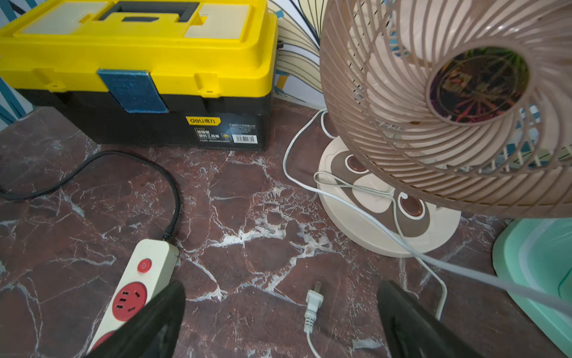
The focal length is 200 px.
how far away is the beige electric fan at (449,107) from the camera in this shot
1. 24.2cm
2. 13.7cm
2.
